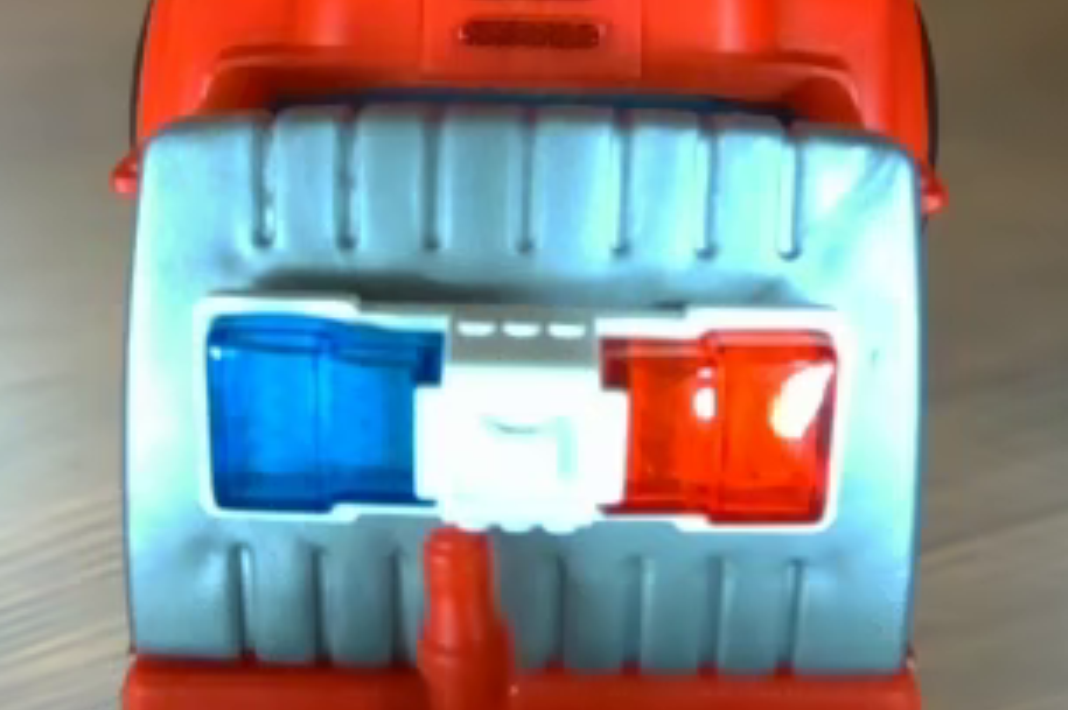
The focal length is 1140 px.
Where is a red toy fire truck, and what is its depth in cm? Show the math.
Position in the image: (523, 166)
Edge pixels: (131, 361), (919, 361)
Span in the image = 919 - 131 = 788 px
True span ~ 4.4 cm
Distance = focal length * true span / span in the image = 1140 * 4.4 / 788 = 6.4 cm
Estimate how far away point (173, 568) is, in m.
0.063
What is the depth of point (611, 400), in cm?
6.1
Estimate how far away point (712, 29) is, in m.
0.067
